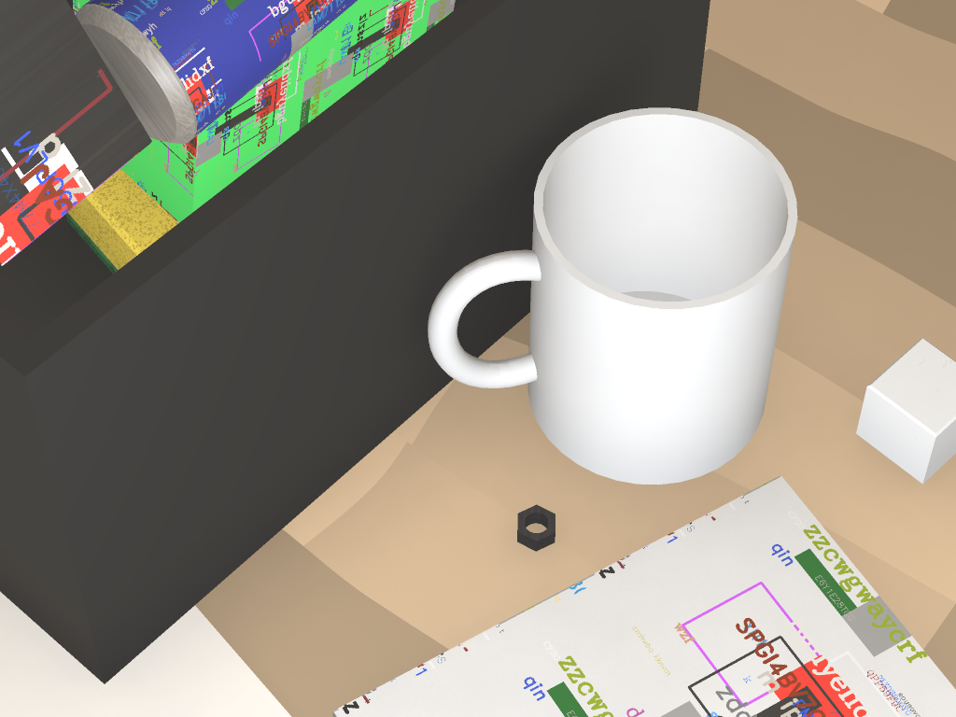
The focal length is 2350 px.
Is it the mug at 652,242 or the spot at pixel 315,196 that's closer to the camera? Reply in plain English.
That would be the spot at pixel 315,196.
What's the distance from my viewpoint to the spot at pixel 562,176? Reply in plain English.
Around 30.8 inches.
how far the nut at 536,517 from the mug at 652,242
Reply in plain English.
Roughly 4.3 inches.
distance the spot at pixel 315,196 and the spot at pixel 808,648
Reply in plain English.
8.7 inches or so.
Find the distance between the cube at 913,411 and the camera. Reply in plain English.
Close to 31.3 inches.
depth from camera for the nut at 536,517
Reply in plain English.
Close to 31.6 inches.
Need depth of the spot at pixel 808,648 from the camera. Reply in plain English.
Its depth is about 29.9 inches.
